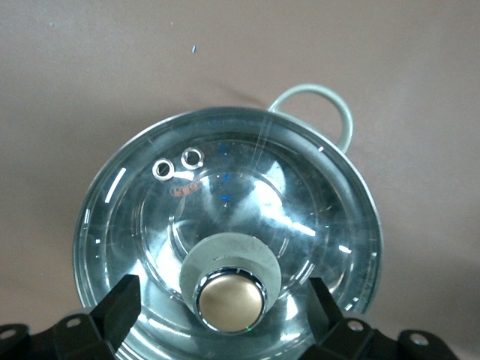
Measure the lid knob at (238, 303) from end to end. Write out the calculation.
Physical span ≈ 3.8 cm
Opposite edges: (197, 303), (263, 303)
Apparent span = 263 - 197 = 66 px
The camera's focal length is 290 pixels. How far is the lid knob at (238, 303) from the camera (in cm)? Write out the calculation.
Distance = focal length · physical span / apparent span = 290 · 3.8 / 66 = 16.7 cm
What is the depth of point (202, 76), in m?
0.331
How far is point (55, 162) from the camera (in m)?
0.338
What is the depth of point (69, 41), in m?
0.317
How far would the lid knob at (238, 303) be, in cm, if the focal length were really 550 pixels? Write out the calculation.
Distance = focal length · physical span / apparent span = 550 · 3.8 / 66 = 31.7 cm
